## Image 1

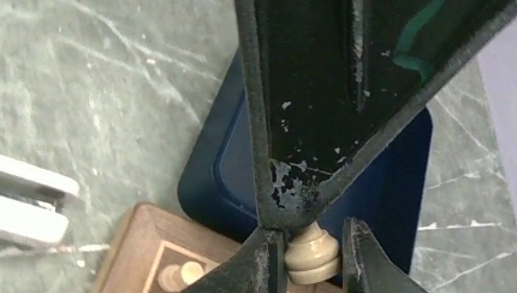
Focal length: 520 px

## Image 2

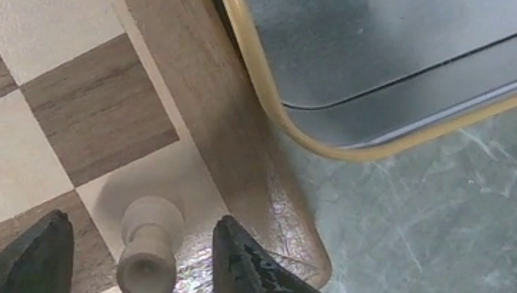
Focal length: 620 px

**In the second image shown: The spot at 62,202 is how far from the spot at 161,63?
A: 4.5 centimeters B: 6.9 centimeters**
A: 4.5 centimeters

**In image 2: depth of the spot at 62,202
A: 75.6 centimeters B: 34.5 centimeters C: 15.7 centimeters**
C: 15.7 centimeters

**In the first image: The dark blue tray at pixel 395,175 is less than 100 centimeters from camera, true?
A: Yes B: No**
A: Yes

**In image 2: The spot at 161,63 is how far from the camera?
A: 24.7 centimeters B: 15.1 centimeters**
B: 15.1 centimeters

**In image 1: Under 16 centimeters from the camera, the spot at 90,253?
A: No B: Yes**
A: No

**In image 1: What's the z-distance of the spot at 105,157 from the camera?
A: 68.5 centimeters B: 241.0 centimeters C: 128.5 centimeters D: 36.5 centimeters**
D: 36.5 centimeters

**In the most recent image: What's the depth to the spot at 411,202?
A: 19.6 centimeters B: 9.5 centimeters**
A: 19.6 centimeters

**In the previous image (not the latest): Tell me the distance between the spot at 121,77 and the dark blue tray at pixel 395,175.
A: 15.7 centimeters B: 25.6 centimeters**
B: 25.6 centimeters

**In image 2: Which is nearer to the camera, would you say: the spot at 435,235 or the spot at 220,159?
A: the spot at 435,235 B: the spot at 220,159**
B: the spot at 220,159

